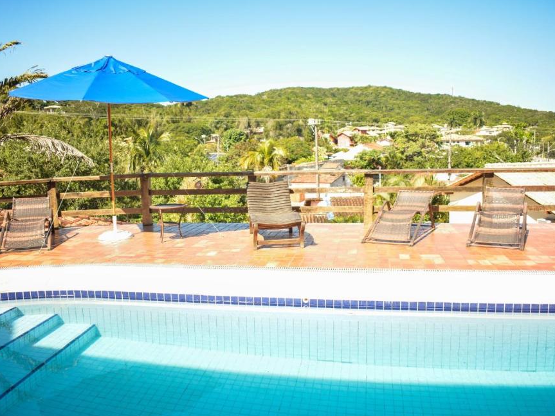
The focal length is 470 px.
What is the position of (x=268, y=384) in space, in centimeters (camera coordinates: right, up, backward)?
(-7, -137, -363)

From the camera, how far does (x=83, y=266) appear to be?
18.0 ft

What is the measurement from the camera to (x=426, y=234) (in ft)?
22.4

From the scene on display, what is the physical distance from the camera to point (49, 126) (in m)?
20.7

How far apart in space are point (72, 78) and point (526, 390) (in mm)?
5806

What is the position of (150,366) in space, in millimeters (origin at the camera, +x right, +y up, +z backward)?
(-1083, -1346, -3990)

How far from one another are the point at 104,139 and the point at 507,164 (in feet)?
74.9

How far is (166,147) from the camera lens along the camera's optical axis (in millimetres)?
39010

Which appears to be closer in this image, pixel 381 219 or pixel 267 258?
pixel 267 258

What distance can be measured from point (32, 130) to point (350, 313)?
18.5m

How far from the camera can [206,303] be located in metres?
5.18

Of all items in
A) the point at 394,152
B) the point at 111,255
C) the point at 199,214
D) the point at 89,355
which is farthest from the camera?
the point at 394,152

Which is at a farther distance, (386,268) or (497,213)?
(497,213)

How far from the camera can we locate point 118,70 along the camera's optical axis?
6081 mm

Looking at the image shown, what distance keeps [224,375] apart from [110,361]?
3.46 ft

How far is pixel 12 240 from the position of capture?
638cm

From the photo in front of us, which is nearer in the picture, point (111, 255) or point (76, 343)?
point (76, 343)

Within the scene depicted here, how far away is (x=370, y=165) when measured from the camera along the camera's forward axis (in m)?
57.0

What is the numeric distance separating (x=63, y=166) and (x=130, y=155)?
55.5 feet

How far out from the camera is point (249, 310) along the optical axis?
5.03 metres

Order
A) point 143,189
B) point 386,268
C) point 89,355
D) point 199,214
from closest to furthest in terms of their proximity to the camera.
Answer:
point 89,355, point 386,268, point 143,189, point 199,214

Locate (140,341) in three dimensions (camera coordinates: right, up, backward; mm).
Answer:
(-1329, -1292, -4552)

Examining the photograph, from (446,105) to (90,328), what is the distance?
8222 centimetres
